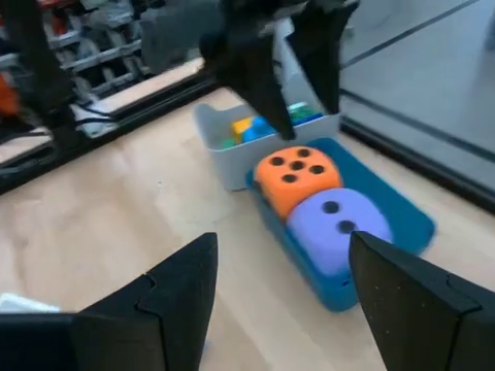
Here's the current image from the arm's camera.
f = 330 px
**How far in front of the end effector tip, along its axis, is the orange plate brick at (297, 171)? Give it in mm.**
251mm.

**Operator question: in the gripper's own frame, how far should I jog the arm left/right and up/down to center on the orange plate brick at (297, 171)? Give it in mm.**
Right: 41mm, down: 56mm.

